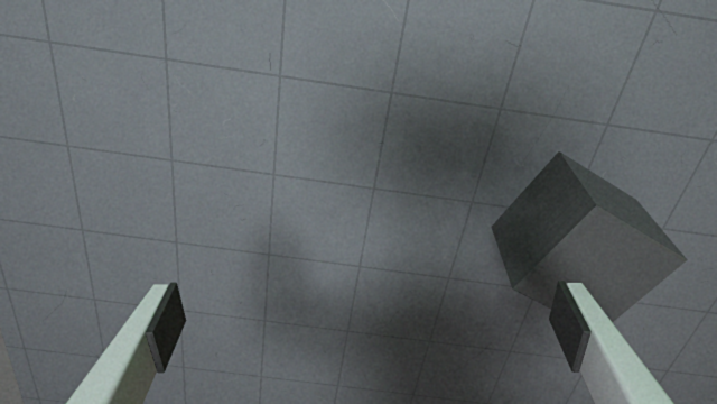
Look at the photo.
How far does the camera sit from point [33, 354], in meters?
0.340

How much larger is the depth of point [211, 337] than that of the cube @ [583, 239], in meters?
0.112

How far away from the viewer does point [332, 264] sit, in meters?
0.293

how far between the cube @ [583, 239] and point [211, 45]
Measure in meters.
0.184

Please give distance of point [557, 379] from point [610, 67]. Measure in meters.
0.210

